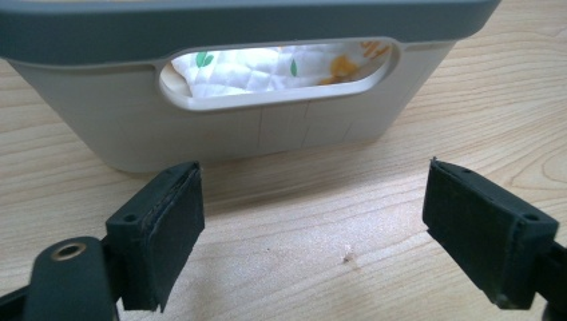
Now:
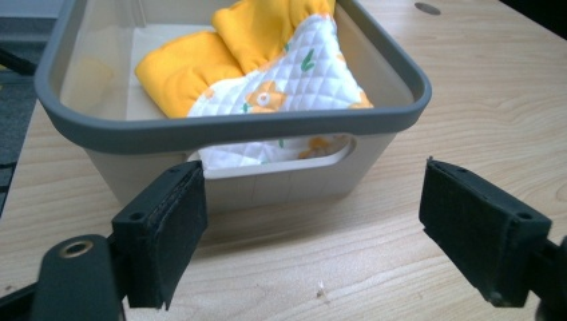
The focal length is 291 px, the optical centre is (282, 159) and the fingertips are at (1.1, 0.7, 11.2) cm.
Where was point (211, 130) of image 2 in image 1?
[189, 24]
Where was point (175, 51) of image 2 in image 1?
out of view
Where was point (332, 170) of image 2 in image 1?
[363, 102]
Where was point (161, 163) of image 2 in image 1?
[123, 84]
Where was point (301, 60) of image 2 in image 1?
out of view
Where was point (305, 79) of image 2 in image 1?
out of view
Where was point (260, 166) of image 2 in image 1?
[266, 93]
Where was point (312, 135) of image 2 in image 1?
[338, 41]
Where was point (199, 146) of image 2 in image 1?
[174, 53]
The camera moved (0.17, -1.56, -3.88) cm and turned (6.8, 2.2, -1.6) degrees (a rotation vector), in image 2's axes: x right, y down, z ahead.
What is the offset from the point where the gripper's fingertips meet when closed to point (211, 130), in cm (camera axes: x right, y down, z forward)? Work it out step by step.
Match in image 1: (189, 24)
Lens distortion: small
With the camera's turn undone = (189, 24) rotated by (-6.8, -2.2, 1.6) degrees = (184, 60)
Disparity in y = 60 - 130 = -70 px
Pixels from centre = 60 - 159 = -99 px
Depth = (focal length * move down - pixels from centre * move ahead) / disparity = (291 * (-1.56) - (-99) * (-3.88)) / (-70) = (-453.96 - 384.12) / (-70) = -838.08 / (-70) = 12.0 cm
Right of the camera = (x - centre x) * depth / focal length = (211 - 282) * 12.0 / 291 = -2.9 cm
Down from the camera = (y - centre y) * depth / focal length = (130 - 159) * 12.0 / 291 = -1.2 cm
Offset = (right, down, depth) - fingertips = (-2.9, -1.2, 12.0) - (1.1, 0.7, 11.2) = (-4.0, -1.9, 0.8) cm
If I closed now, would that point be between the fingertips? maybe
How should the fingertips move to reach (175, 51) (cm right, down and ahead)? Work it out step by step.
Match in image 1: out of view, so can't triangulate
Depth ~ 23.6 cm
Right of the camera = (x - centre x) * depth / focal length = (175 - 282) * 23.6 / 291 = -8.7 cm
Down from the camera = (y - centre y) * depth / focal length = (51 - 159) * 23.6 / 291 = -8.8 cm
Offset = (right, down, depth) - fingertips = (-8.7, -8.8, 23.6) - (1.1, 0.7, 11.2) = (-9.8, -9.5, 12.4) cm
If I closed now, would that point be between the fingertips? no
